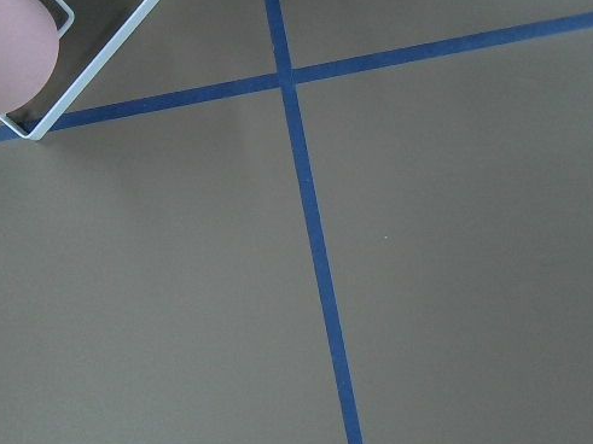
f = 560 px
Where along the depth axis is the spot at (385, 340), counting from the camera? The depth is 14.7 in.
please estimate depth for the spot at (535, 355) Estimated at 14.7 in.
If I'm looking through this camera, how far away is the spot at (512, 74)? Approximately 14.5 in.
dist the spot at (535, 355) to the spot at (391, 192)? I'd say 5.7 in.
